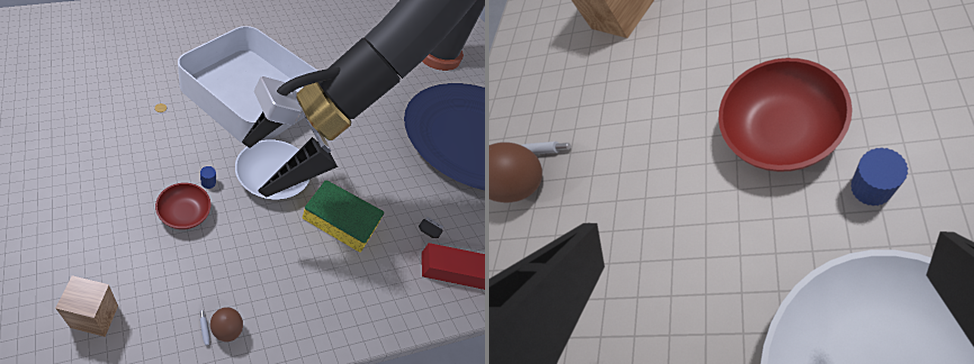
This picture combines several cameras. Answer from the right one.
Q: The ball at (513,172) from the spot at pixel (797,173), distance? Measure in centimetres. Number only.
A: 19
Q: The plug at (547,147) and the ball at (513,172): which one is nearer to the camera?
A: ball
Q: Tell me by how much the bowl at (785,114) is farther from the camera than the cap at (879,176). Measure in centimetres. Number only.
A: 5
Q: Which is at a greater distance from the camera, the spot at pixel (772,271) or the spot at pixel (533,166)?
A: spot at pixel (533,166)
Q: Would you say the spot at pixel (797,173) sits under 10 centimeters away from the camera?
A: No
